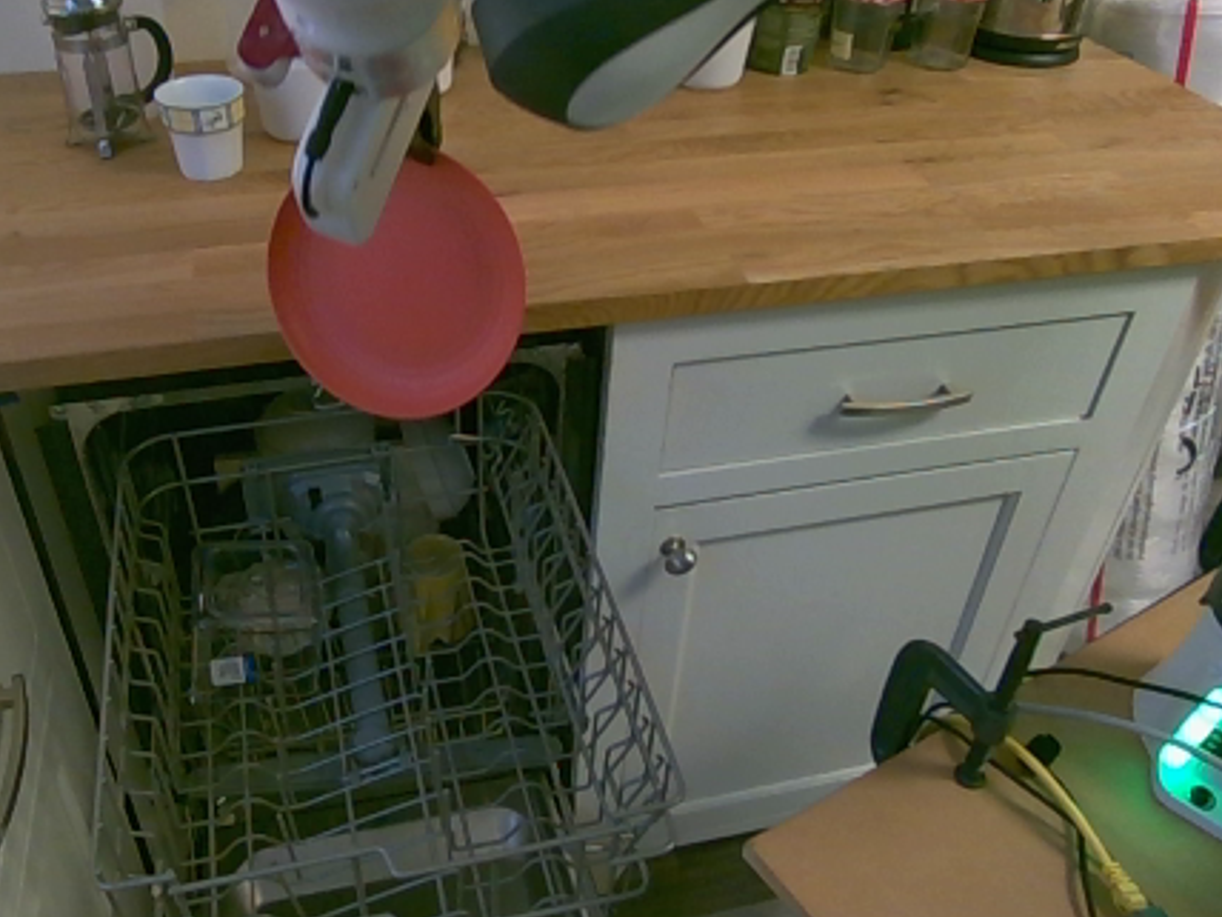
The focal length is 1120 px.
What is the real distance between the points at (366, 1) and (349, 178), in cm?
11.3
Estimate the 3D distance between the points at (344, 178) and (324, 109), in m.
0.04
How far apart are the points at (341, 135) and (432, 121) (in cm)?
13.9
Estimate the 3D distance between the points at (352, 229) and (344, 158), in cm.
5.1
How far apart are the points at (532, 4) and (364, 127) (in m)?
0.17
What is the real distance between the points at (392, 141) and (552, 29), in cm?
20.8
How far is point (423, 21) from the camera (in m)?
0.54
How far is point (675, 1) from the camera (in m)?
0.44
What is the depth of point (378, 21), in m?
0.52
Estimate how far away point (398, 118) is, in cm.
63.0
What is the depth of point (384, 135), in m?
0.62
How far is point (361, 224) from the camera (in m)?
0.64
